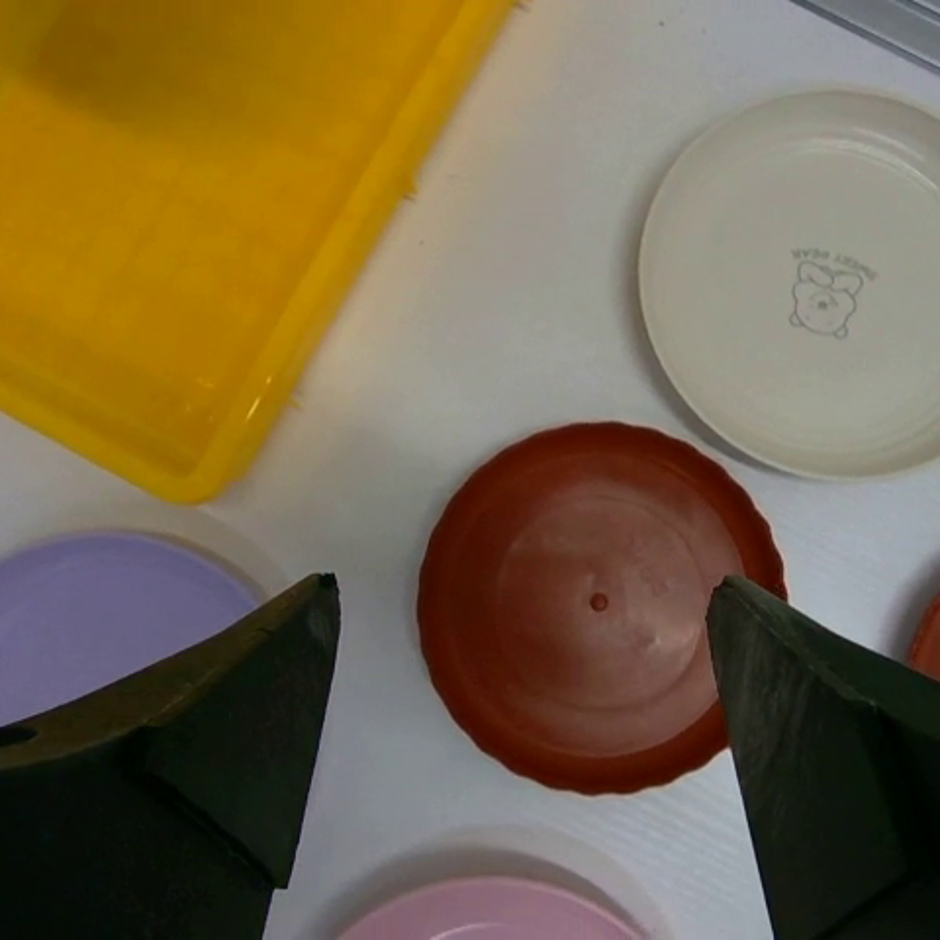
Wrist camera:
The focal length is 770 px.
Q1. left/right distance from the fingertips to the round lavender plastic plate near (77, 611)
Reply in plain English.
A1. For the round lavender plastic plate near (77, 611): 218 millimeters left.

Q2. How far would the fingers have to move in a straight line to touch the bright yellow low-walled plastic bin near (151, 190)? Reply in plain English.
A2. It's 363 millimeters.

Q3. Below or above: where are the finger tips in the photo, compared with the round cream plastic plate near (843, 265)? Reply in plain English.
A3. The finger tips appear below the round cream plastic plate near (843, 265) in the photo.

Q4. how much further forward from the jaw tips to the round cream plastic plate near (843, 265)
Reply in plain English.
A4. Looks like 259 millimeters.

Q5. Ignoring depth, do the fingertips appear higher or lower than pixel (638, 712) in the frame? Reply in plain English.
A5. The fingertips are higher in the frame.

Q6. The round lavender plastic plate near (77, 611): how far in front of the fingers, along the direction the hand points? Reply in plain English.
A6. 115 millimeters along the approach axis.

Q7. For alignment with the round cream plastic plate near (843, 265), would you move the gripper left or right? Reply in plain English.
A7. Looks like right.

